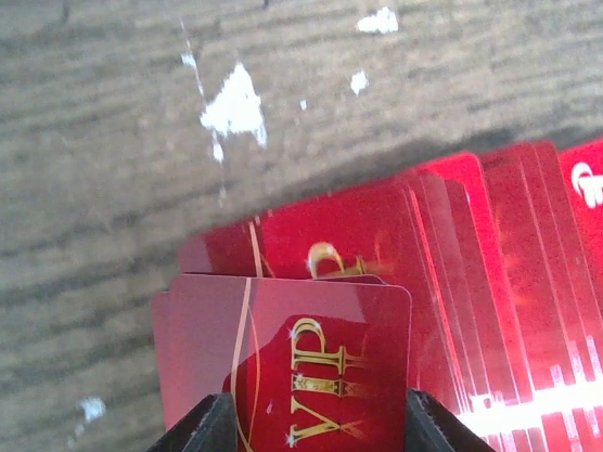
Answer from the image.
For the fingertips to meet the top red card near (322, 378), what sideways, vertical and forward/back shift is required (centimetres)? No need to be exact. Say it as you would aloud.
Answer: right zero centimetres, then up one centimetre, then forward zero centimetres
